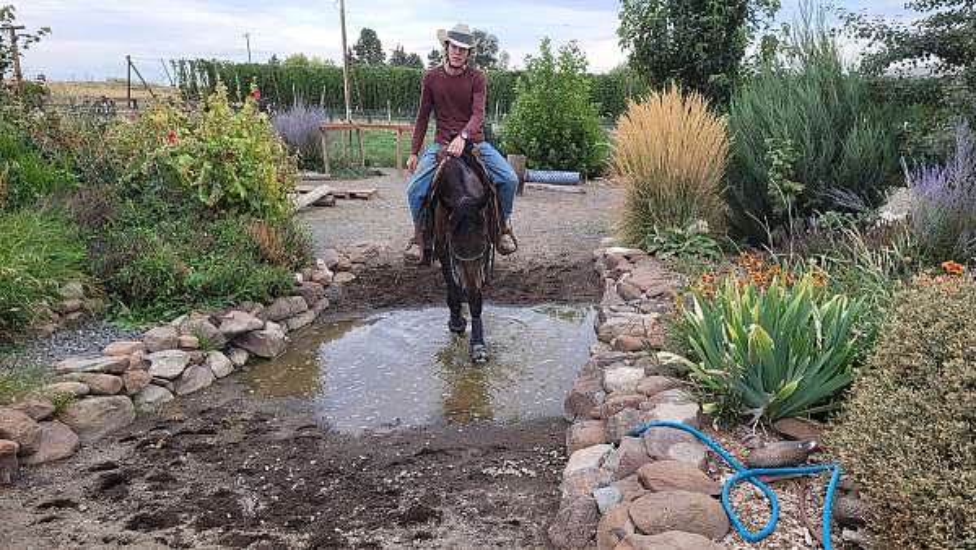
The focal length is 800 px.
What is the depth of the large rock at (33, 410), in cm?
452.7
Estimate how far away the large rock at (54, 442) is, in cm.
443.4
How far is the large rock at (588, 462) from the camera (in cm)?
389.5
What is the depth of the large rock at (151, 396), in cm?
522.3
